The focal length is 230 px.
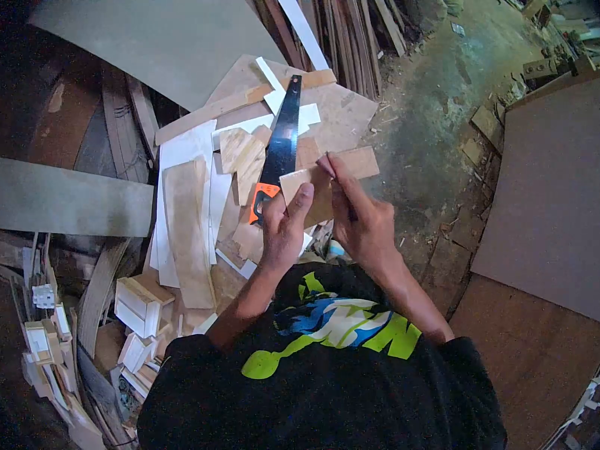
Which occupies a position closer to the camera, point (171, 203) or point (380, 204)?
point (380, 204)

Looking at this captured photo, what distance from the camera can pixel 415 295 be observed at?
29.7 cm

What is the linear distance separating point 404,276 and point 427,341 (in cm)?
11.4

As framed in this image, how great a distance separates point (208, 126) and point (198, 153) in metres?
0.095

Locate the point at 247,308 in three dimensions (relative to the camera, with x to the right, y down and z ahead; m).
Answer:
(-0.079, 0.124, 0.324)

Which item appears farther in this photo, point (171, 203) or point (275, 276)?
point (171, 203)

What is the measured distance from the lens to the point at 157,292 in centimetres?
70.4

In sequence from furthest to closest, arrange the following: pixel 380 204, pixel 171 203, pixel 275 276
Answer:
pixel 171 203 → pixel 275 276 → pixel 380 204

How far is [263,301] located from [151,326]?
567 mm

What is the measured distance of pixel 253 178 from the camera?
25.63 inches

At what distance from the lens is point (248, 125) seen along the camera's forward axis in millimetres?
654

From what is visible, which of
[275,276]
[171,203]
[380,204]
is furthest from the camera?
[171,203]

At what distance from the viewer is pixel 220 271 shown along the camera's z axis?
684 millimetres

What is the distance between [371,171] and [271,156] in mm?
289

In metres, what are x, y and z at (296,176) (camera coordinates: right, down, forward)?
(-0.004, -0.057, 0.268)

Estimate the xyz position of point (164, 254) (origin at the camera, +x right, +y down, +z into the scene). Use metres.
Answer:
(-0.465, 0.101, 0.687)

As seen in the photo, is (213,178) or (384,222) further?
(213,178)

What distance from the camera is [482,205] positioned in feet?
3.998

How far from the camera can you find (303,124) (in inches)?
25.34

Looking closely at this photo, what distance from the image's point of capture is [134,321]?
57.5 centimetres

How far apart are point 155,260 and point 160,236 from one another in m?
0.089

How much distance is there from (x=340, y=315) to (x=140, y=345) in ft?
2.236

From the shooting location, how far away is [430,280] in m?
1.292
